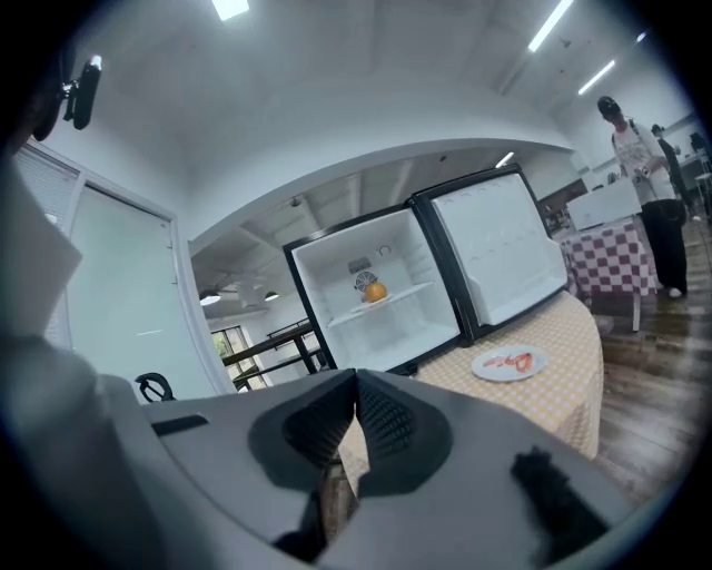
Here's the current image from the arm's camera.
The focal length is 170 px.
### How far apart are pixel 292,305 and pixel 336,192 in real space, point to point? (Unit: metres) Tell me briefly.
As the crow flies, pixel 292,305 to pixel 336,192 is 3.11 m.

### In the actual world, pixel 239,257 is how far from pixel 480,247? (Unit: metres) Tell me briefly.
Pixel 239,257 and pixel 480,247 are 4.44 m apart.

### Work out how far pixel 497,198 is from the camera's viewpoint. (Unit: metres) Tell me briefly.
Looking through the camera, pixel 497,198 is about 0.37 m away.

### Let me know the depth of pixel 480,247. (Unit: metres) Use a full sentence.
The distance between the camera and pixel 480,247 comes out to 0.39 m.

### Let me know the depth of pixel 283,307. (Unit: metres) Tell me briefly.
By my estimate, pixel 283,307 is 4.41 m from the camera.

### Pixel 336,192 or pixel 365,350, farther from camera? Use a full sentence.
Of pixel 336,192 and pixel 365,350, the one sitting further away is pixel 336,192.

